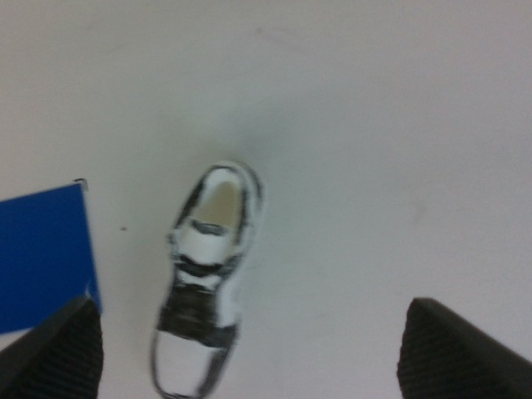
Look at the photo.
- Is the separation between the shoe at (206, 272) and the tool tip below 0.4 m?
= yes
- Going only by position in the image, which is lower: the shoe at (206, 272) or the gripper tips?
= the gripper tips
